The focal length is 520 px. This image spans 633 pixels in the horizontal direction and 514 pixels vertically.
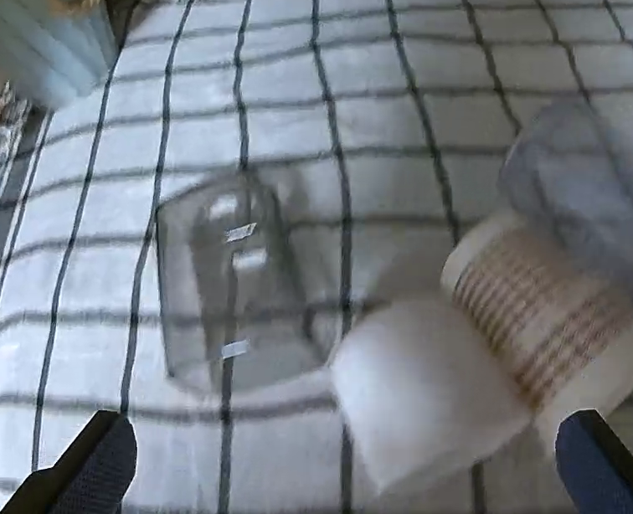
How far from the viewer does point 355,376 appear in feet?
0.614

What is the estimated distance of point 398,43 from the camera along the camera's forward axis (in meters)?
0.348

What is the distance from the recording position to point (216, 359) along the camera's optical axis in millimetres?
258

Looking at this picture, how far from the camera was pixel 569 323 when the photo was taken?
17.2cm

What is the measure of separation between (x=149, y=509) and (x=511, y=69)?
1.139ft

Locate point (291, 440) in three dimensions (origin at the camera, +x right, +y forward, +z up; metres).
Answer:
(-0.012, 0.231, -0.086)

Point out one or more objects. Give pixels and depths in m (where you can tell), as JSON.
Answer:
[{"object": "bluish translucent cup", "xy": [612, 203], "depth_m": 0.200}, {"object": "sunflower pot", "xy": [34, 27], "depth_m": 0.310}, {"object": "clear glass", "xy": [235, 286]}, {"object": "plain white cup", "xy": [419, 396], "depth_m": 0.170}]

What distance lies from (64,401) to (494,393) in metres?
0.229

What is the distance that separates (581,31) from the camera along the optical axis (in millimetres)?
330

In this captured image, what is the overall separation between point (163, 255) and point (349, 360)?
10.2cm

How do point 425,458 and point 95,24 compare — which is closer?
point 425,458

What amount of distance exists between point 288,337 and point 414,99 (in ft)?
0.571

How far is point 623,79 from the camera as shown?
30.1cm

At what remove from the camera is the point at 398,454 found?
16.5cm

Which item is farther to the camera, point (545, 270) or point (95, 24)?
point (95, 24)

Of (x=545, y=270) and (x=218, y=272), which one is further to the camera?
(x=218, y=272)

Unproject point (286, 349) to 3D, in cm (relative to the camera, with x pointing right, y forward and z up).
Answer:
(-1.5, 25.3, -4.6)

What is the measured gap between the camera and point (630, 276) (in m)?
0.189
